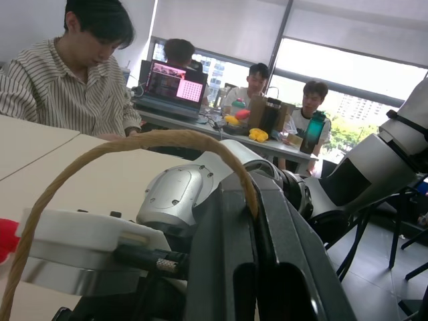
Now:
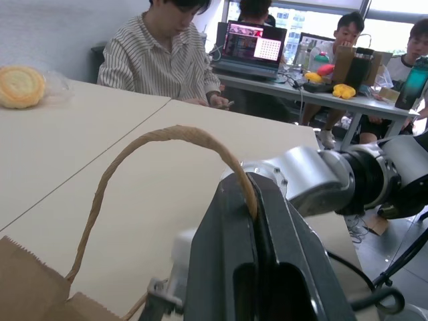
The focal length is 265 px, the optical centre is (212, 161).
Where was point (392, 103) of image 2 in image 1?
[298, 148]
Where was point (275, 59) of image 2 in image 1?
[197, 100]
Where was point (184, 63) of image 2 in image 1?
[101, 96]
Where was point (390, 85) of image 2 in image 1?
[295, 132]
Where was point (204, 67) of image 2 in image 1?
[124, 102]
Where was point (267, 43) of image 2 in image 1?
[190, 85]
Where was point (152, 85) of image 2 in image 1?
[60, 116]
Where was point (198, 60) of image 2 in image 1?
[118, 94]
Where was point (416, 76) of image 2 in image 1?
[314, 126]
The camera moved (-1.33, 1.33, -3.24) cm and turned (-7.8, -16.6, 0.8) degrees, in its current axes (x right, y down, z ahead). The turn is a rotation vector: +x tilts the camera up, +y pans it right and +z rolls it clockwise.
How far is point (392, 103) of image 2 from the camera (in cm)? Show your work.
Same point in image 1: (298, 148)
Lens distortion: small
Without the rotation = (298, 148) rotated by (7.8, 16.6, -0.8) degrees = (397, 104)
Shift in x = 397 - 392 = 5 px, too small to triangulate
Estimated depth ≈ 111.5 cm
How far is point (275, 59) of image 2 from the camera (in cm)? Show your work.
Same point in image 1: (197, 100)
Lens distortion: small
Without the rotation = (197, 100) rotated by (7.8, 16.6, -0.8) degrees = (275, 58)
Shift in y = 58 - 59 = -1 px, too small to triangulate
Estimated depth ≈ 130.7 cm
